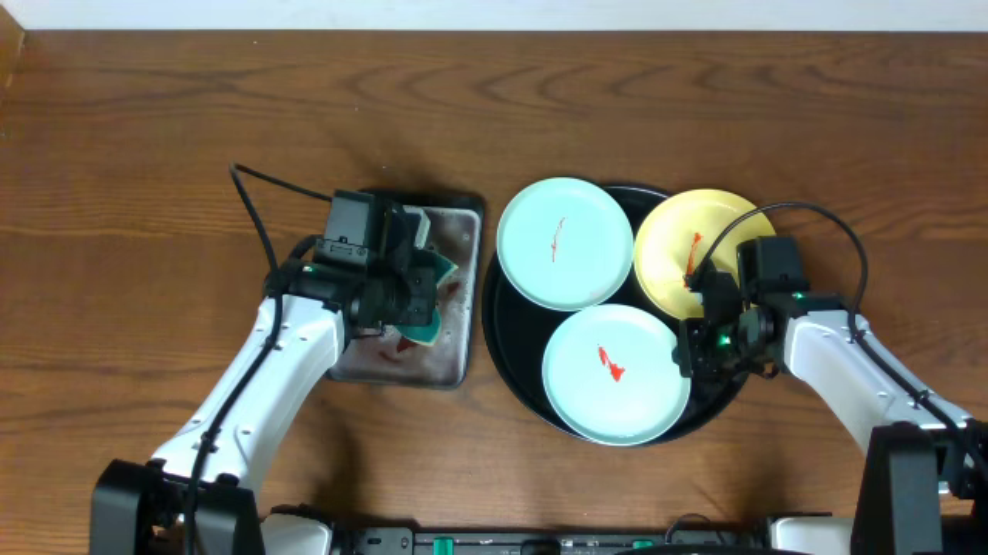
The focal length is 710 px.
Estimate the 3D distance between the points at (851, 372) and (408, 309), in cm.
42.6
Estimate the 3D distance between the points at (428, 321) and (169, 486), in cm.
34.5
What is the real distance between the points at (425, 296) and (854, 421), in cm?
41.6
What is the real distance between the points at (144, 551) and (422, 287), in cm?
37.0
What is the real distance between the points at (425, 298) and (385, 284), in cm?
6.0
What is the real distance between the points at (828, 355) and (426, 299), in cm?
38.6
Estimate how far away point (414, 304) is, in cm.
75.2
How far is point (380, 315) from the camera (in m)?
0.713
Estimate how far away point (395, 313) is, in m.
0.741
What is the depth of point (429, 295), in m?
0.744
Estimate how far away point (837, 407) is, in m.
0.557
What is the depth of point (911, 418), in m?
0.469
